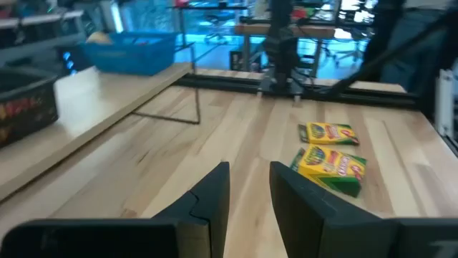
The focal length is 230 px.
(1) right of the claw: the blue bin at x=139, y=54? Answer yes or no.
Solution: no
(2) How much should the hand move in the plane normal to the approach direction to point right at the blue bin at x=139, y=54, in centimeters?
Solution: left 17.6 centimeters, up 4.3 centimeters
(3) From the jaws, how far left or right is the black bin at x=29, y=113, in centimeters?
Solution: left 23.5 centimeters
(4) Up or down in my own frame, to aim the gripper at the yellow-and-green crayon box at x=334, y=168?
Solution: down
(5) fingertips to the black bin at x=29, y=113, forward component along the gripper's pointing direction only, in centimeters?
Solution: roughly 15.0 centimeters
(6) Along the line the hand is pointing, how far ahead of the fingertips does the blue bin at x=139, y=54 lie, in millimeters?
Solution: roughly 342 millimeters
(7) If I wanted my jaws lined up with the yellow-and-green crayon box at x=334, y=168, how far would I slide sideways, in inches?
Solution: right 6.2 inches
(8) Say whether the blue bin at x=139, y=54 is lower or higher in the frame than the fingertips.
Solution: higher
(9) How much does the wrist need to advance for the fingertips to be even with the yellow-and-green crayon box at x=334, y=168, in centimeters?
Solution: roughly 23.4 centimeters
